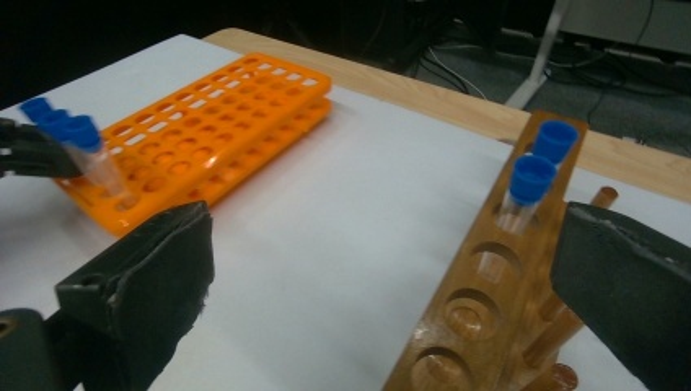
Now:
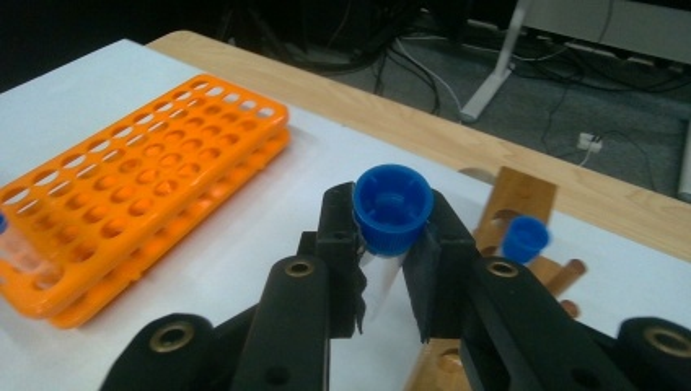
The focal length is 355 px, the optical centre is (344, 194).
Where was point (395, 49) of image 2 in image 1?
[428, 58]
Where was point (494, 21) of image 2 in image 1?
[529, 30]
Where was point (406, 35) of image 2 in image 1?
[439, 44]
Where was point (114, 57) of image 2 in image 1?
[175, 48]
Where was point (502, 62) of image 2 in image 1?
[538, 68]
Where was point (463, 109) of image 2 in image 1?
hidden
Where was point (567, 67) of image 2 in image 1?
[608, 73]
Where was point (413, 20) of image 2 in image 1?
[446, 30]
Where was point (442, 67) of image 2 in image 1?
[475, 74]
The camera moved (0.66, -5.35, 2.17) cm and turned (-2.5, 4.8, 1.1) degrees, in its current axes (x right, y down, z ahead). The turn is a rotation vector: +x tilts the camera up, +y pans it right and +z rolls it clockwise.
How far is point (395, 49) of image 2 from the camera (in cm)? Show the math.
Same point in image 1: (428, 58)
Lens distortion: small
Without the rotation = (428, 58) rotated by (2.5, -4.8, -1.1) degrees = (396, 41)
Shift in y = 41 - 49 = -8 px, too small to triangulate
Estimated depth ≈ 179.9 cm
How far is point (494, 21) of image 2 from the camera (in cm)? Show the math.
Same point in image 1: (529, 30)
Lens distortion: small
Without the rotation = (529, 30) rotated by (2.5, -4.8, -1.1) degrees = (493, 14)
Shift in y = 14 - 21 = -7 px, too small to triangulate
Estimated depth ≈ 188.5 cm
